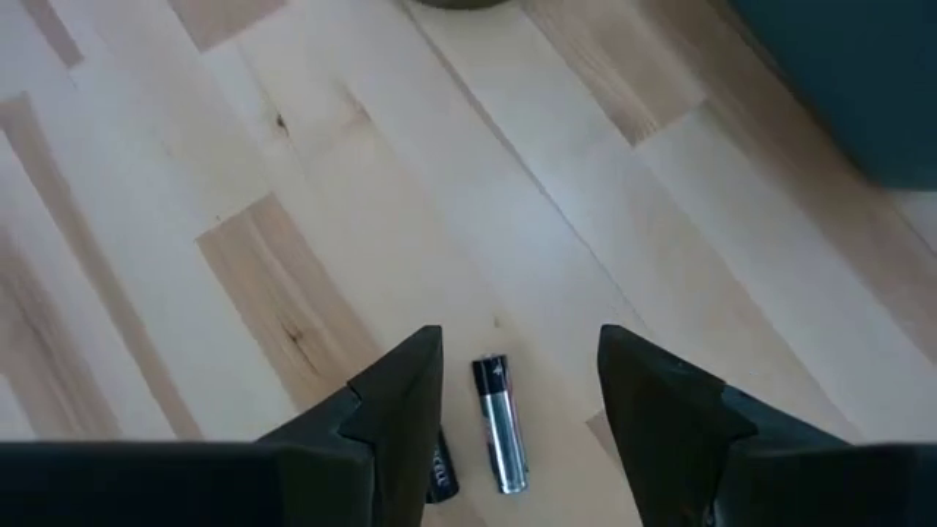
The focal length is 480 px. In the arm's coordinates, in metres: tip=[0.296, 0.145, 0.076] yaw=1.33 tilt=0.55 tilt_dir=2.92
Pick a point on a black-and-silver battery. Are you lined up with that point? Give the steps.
Black-and-silver battery: at (489, 368)
Where the gripper would land: (504, 350)
Offset right in the picture ≈ -0.006 m
Offset up in the picture ≈ -0.007 m
Picture right, in the arm's axes = (cos(yaw), sin(yaw)) = (cos(1.33), sin(1.33)) = (0.238, 0.971)
Picture up, in the arm's axes = (-sin(yaw), cos(yaw)) = (-0.971, 0.238)
Move = offset right × picture right + offset up × picture up = -0.006 × (0.238, 0.971) + (-0.007) × (-0.971, 0.238) = (0.005, -0.007) m
Target = tip + move = (0.296, 0.145) + (0.005, -0.007) = (0.301, 0.138) m
Length of the move = √(0.005² + (-0.007)²) = 0.009 m
Lined up (within 0.02 m)? 0.009 < 0.02, so yes
